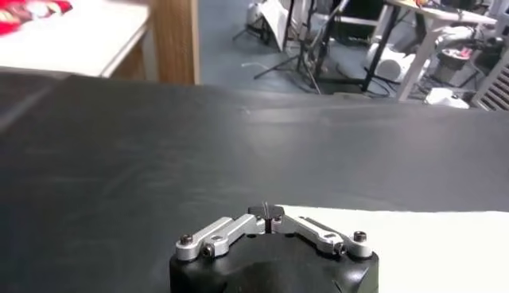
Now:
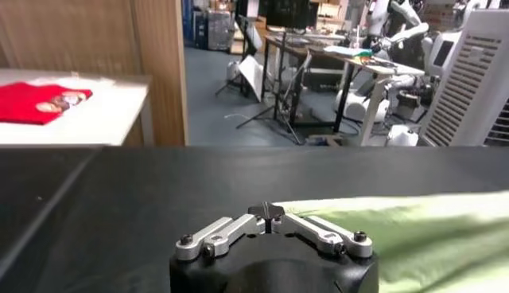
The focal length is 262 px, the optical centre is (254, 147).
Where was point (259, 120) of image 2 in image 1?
[280, 71]
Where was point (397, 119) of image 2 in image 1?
[434, 82]
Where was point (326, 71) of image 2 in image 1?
[358, 21]
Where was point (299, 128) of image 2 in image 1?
[324, 83]
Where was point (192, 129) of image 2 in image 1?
[206, 76]
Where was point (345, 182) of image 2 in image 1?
[434, 158]
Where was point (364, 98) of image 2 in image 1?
[403, 54]
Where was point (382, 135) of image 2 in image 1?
[416, 99]
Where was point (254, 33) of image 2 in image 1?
out of view
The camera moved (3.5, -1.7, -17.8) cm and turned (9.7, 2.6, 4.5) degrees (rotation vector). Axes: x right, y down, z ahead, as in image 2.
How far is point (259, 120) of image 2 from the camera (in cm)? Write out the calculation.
In image 1: (280, 71)
Lens distortion: small
With the camera's turn undone = (280, 71) rotated by (-9.7, -2.6, -4.5) degrees = (263, 116)
Disparity in x = 263 − 259 = 4 px, too small to triangulate
Depth ≈ 270.3 cm
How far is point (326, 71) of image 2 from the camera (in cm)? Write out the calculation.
In image 1: (358, 21)
Lens distortion: small
With the camera's turn undone = (358, 21) rotated by (-9.7, -2.6, -4.5) degrees = (331, 67)
Disparity in x = 331 − 326 = 5 px, too small to triangulate
Depth ≈ 388.0 cm
